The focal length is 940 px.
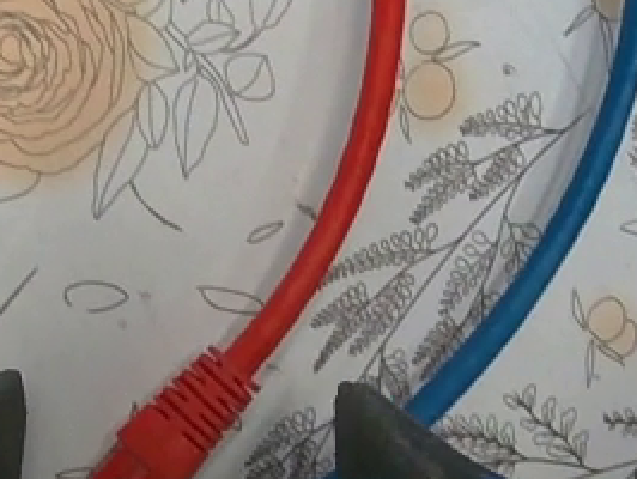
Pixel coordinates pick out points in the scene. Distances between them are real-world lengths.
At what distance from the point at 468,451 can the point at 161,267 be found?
0.071 metres

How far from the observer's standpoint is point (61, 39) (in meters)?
0.155

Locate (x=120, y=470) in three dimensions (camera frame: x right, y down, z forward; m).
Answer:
(-0.032, 0.037, 0.147)

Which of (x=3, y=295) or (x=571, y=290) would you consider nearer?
(x=3, y=295)

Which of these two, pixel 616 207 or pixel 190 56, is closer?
pixel 190 56

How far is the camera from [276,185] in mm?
170

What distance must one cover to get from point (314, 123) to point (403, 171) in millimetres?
20

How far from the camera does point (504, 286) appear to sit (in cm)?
19.0

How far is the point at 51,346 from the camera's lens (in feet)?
0.501

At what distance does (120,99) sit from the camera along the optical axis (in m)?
0.159

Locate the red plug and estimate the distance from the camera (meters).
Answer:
(137, 477), 0.147 meters

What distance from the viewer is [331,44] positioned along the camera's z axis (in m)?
0.176

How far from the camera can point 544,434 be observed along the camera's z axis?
19.3 centimetres

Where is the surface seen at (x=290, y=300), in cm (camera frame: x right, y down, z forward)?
(-0.5, 1.0, 15.8)

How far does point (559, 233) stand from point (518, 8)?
45mm

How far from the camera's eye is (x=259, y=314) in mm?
158

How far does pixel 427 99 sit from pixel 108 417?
0.084m
